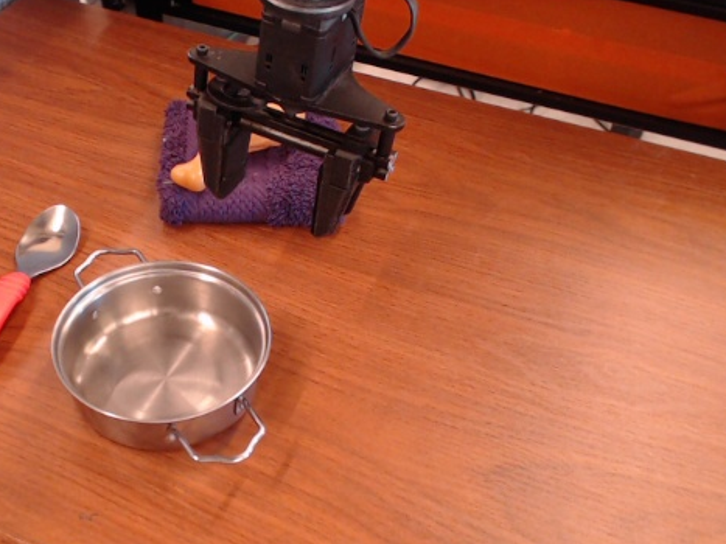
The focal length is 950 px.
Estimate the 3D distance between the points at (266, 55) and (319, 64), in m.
0.023
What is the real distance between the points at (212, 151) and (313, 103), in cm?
5.9
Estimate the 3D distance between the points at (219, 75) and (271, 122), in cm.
3.4
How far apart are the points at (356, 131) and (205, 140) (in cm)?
7.1
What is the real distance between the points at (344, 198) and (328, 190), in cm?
0.8
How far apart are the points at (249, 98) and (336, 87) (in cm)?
4.3
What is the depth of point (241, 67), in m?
0.413
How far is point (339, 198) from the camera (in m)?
0.414
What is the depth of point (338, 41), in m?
0.393
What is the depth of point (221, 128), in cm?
42.2
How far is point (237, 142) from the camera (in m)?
0.443
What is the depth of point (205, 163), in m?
0.441
